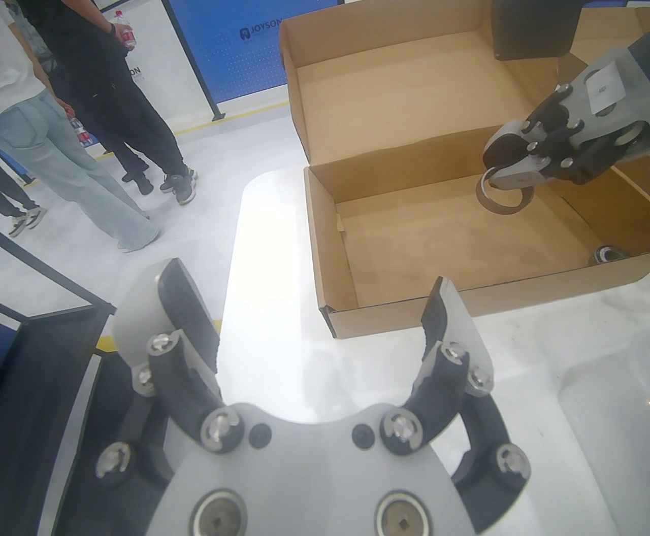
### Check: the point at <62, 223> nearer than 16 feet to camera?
yep

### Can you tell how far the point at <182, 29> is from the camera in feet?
By my estimate, the point at <182, 29> is 7 feet from the camera.

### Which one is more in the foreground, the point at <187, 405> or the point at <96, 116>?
Between the point at <187, 405> and the point at <96, 116>, the lens is nearest to the point at <187, 405>.

